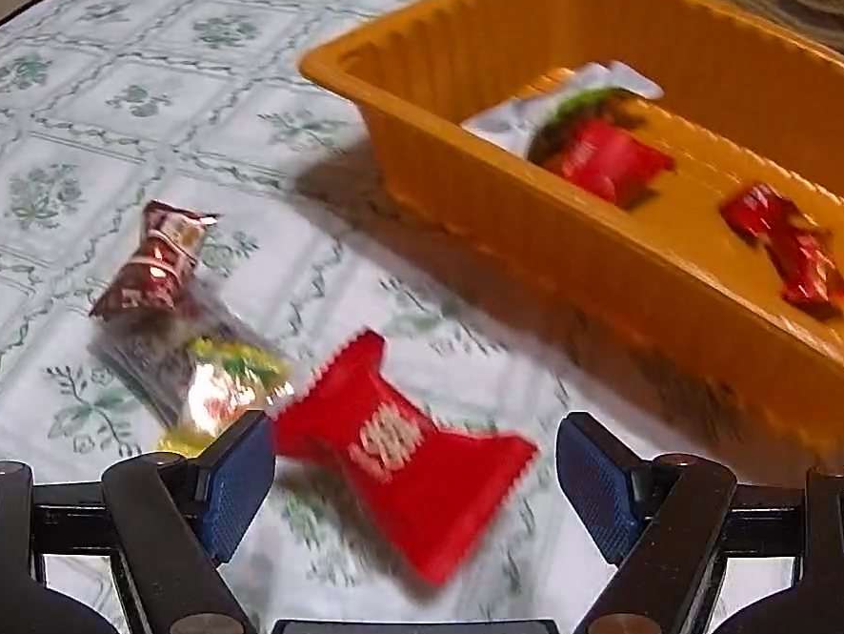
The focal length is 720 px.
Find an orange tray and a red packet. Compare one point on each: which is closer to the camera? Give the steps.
Orange tray: at (757, 101), depth ≈ 34.4 cm
Red packet: at (429, 484), depth ≈ 18.6 cm
Comparison: 18.6 < 34.4
Closer to the camera: red packet
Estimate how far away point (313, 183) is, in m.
0.32
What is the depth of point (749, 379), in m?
0.23
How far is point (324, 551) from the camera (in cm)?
20.2
